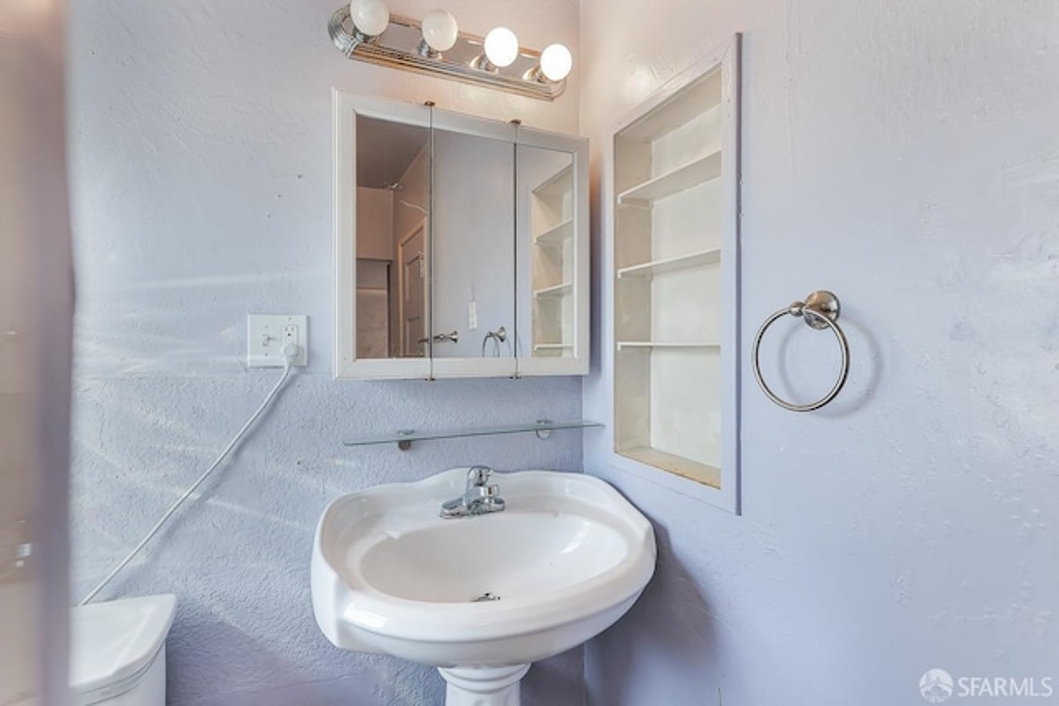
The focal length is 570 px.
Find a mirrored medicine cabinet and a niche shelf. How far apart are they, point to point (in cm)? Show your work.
Mirrored medicine cabinet: at (457, 243), depth ≈ 129.0 cm
Niche shelf: at (677, 281), depth ≈ 127.0 cm
Difference in the image plane ≈ 50.2 cm
Depth difference = 129.0 - 127.0 = 2.0 cm
Distance = √(difference in the image plane² + depth difference²) = √(50.2² + 2.0²) = 50.2 cm
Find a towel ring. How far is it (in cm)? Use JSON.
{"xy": [818, 319], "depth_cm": 82.3}
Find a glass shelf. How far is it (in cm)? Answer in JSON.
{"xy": [465, 434], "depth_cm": 128.6}
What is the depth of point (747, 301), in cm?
95.4
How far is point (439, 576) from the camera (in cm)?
117.9
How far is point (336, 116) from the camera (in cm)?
115.2
